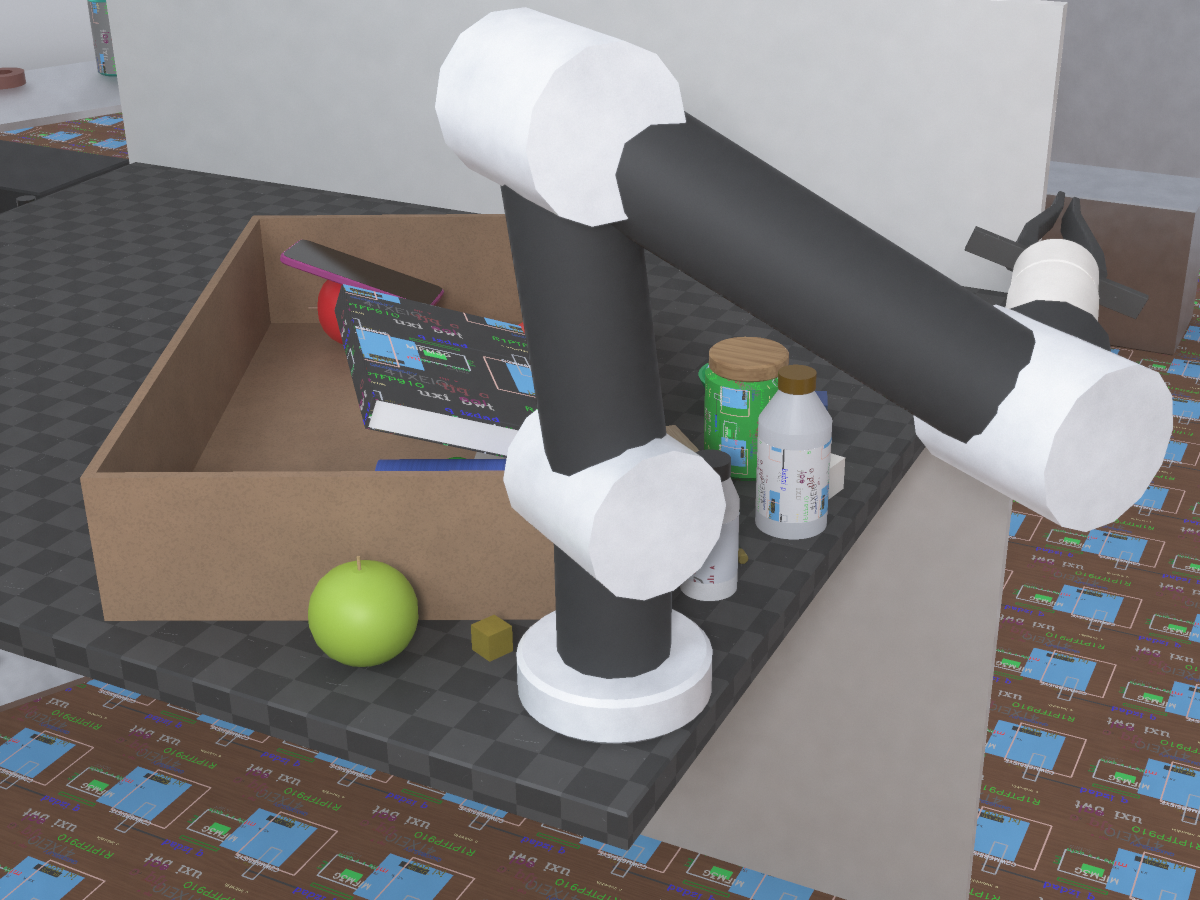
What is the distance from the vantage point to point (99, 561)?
120.3cm

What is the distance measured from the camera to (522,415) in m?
1.273

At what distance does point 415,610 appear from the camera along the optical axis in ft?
3.790

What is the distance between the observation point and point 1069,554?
3126 mm

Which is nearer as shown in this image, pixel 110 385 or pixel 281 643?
pixel 281 643

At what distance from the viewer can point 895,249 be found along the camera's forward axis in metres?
0.944

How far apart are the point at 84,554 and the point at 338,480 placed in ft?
0.909

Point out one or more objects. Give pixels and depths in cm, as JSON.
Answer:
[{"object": "bottle", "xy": [793, 458], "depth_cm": 129.1}, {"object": "cube", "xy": [491, 638], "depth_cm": 116.3}]

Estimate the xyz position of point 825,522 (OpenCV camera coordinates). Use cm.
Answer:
(18.4, 5.9, 133.6)

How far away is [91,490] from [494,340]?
38.1cm

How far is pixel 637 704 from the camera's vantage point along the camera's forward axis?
1.065 m

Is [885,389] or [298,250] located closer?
[885,389]

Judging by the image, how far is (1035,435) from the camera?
0.913 metres

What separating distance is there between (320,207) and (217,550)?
39.74 inches

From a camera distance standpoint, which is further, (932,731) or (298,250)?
(932,731)

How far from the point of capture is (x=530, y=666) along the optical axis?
110.1 cm

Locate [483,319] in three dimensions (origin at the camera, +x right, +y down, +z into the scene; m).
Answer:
(-0.103, -0.116, 1.453)

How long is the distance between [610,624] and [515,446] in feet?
0.433
